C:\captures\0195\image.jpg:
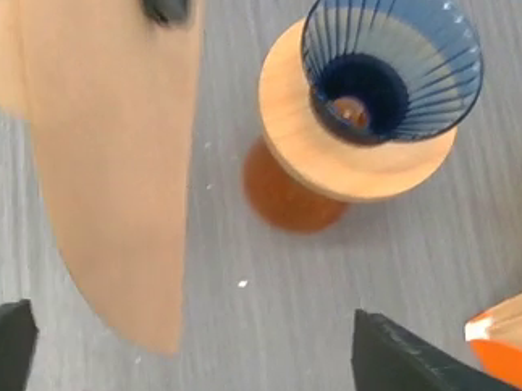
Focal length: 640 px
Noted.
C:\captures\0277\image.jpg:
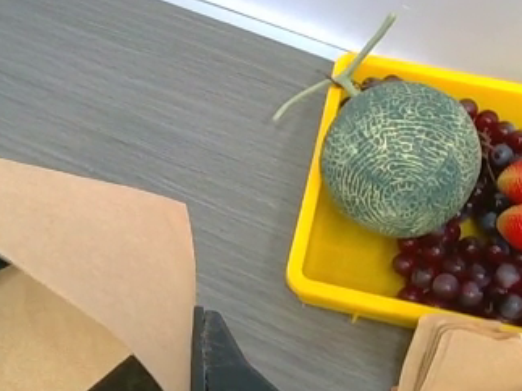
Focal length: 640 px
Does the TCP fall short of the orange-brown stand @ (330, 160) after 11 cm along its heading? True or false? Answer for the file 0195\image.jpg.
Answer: true
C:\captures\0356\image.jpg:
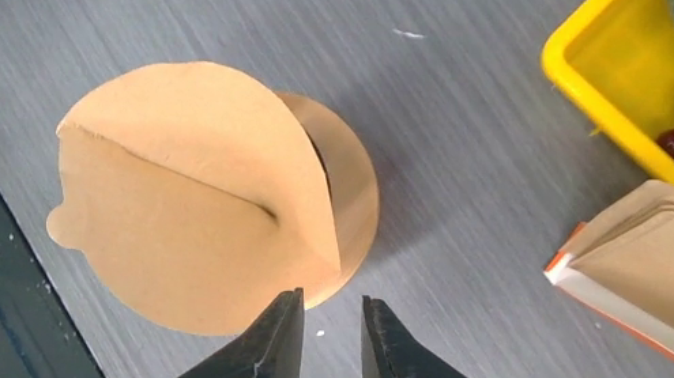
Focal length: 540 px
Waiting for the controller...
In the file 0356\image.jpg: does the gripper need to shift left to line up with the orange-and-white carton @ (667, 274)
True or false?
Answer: false
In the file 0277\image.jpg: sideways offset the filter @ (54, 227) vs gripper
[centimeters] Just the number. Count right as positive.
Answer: -2.5
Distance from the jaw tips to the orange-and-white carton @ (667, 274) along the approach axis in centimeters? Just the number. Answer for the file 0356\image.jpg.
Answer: 10.8
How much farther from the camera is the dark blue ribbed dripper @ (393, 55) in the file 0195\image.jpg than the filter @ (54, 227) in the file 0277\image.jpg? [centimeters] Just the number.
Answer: 24.6
